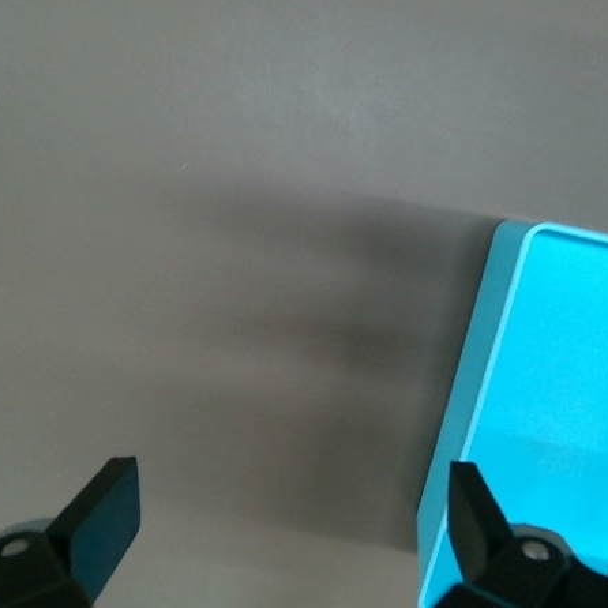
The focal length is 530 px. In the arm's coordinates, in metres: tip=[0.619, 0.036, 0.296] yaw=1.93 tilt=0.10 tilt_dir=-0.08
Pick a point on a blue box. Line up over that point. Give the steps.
Blue box: pixel (603, 405)
Going straight down, the gripper lands at: (332, 281)
Gap right in the picture ≈ 0.240 m
Gap up in the picture ≈ -0.112 m
Picture right, in the arm's axes = (cos(yaw), sin(yaw)) = (cos(1.93), sin(1.93)) = (-0.352, 0.936)
Picture up, in the arm's axes = (-sin(yaw), cos(yaw)) = (-0.936, -0.352)
Move = gap right * picture right + gap up * picture up = 0.240 * (-0.352, 0.936) + (-0.112) * (-0.936, -0.352) = (0.020, 0.264) m
Target = tip + move = (0.619, 0.036) + (0.020, 0.264) = (0.639, 0.300) m
Length of the move = sqrt(0.020^2 + 0.264^2) = 0.265 m
Lined up already (within 0.02 m)? 0.265 >= 0.02, so no
